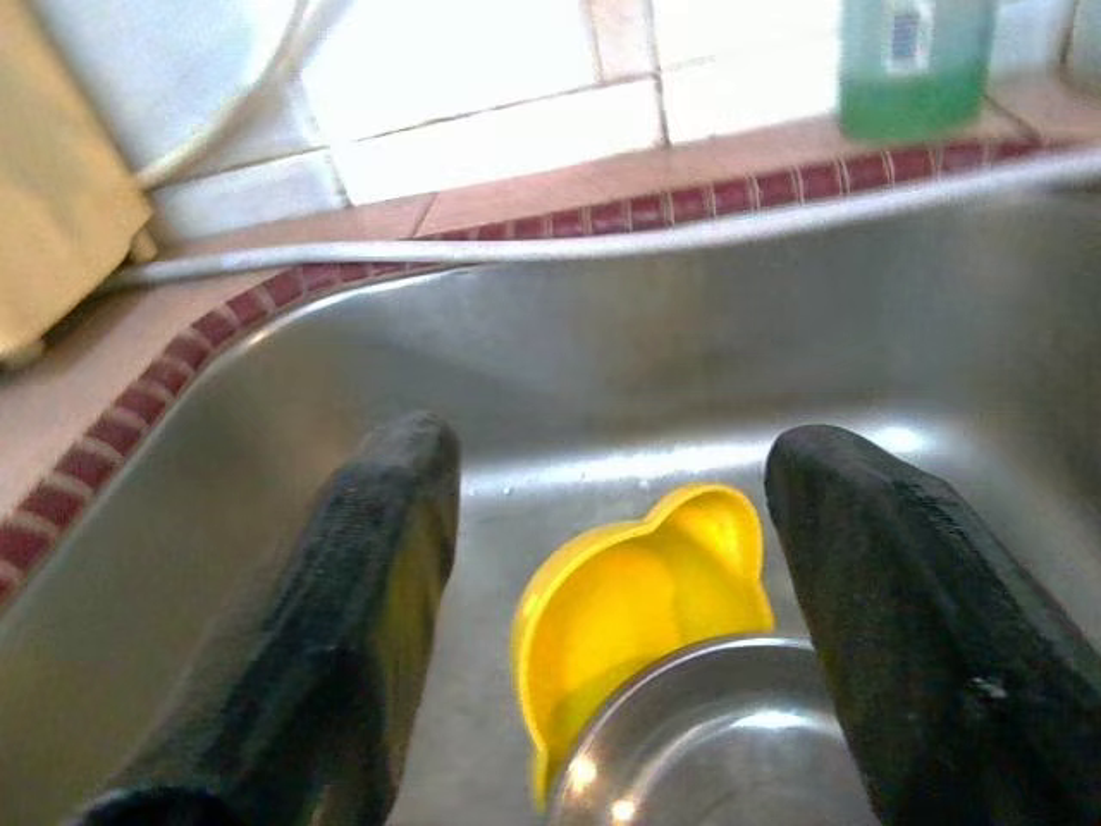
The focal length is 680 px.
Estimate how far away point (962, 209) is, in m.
0.279
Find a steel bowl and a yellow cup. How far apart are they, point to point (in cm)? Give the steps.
Steel bowl: pixel (723, 749), depth: about 26.6 cm
Yellow cup: pixel (628, 594), depth: about 28.9 cm
Difference in the image plane: about 6.5 cm
Depth difference = 28.9 - 26.6 = 2.3 cm
Distance = sqrt(difference in the image plane^2 + depth difference^2) = sqrt(6.5^2 + 2.3^2) = 6.9 cm
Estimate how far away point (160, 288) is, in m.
0.372
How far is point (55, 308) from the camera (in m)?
0.315
